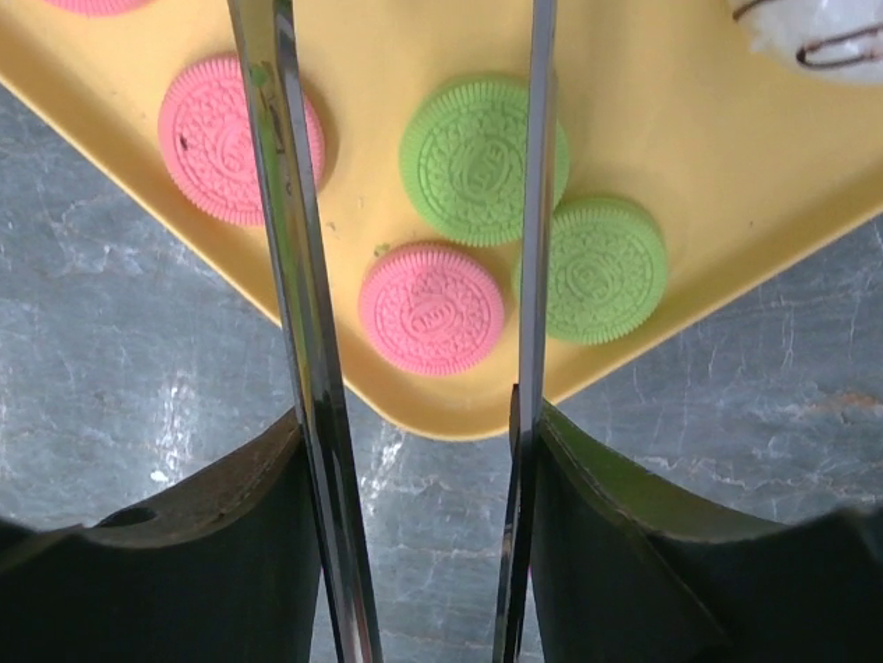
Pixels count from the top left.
A curtain drawn sideways across the camera's view hides the pink macaron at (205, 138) sooner than the white iced donut. Was it drawn from the left or right? Answer in JSON.
Answer:
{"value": "left"}
If the pink macaron were turned to face away from the white iced donut, which way would it face in the image, left or right? Answer in JSON.
Answer:
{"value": "left"}
